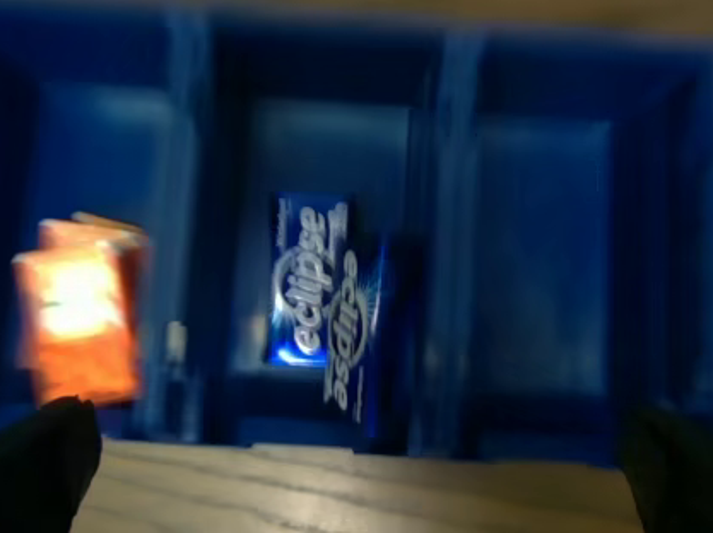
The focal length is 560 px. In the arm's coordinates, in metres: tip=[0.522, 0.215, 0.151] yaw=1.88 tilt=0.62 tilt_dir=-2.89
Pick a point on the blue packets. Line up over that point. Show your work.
Blue packets: at (330, 303)
Going straight down, the gripper lands at: (353, 344)
Offset right in the image ≈ -0.010 m
Offset up in the image ≈ 0.017 m
Image right, in the arm's axes = (cos(yaw), sin(yaw)) = (cos(1.88), sin(1.88)) = (-0.304, 0.953)
Image up, in the arm's axes = (-sin(yaw), cos(yaw)) = (-0.953, -0.304)
Move = offset right × image right + offset up × image up = -0.010 × (-0.304, 0.953) + 0.017 × (-0.953, -0.304) = (-0.013, -0.015) m
Goal = tip + move = (0.522, 0.215) + (-0.013, -0.015) = (0.509, 0.200) m
Distance to move = √((-0.013)² + (-0.015)²) = 0.01985 m
Already lined up (within 0.02 m)? 0.01985 < 0.02, so yes
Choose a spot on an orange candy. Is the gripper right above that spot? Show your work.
Orange candy: at (77, 320)
Going straight down, the gripper lands at: (353, 344)
Offset right in the image ≈ -0.107 m
Offset up in the image ≈ 0.008 m
Image right, in the arm's axes = (cos(yaw), sin(yaw)) = (cos(1.88), sin(1.88)) = (-0.304, 0.953)
Image up, in the arm's axes = (-sin(yaw), cos(yaw)) = (-0.953, -0.304)
Move = offset right × image right + offset up × image up = -0.107 × (-0.304, 0.953) + 0.008 × (-0.953, -0.304) = (0.025, -0.104) m
Goal = tip + move = (0.522, 0.215) + (0.025, -0.104) = (0.547, 0.111) m
Distance to move = √(0.025² + (-0.104)²) = 0.107 m
Lined up (within 0.02 m)? 0.107 ≥ 0.02, so no
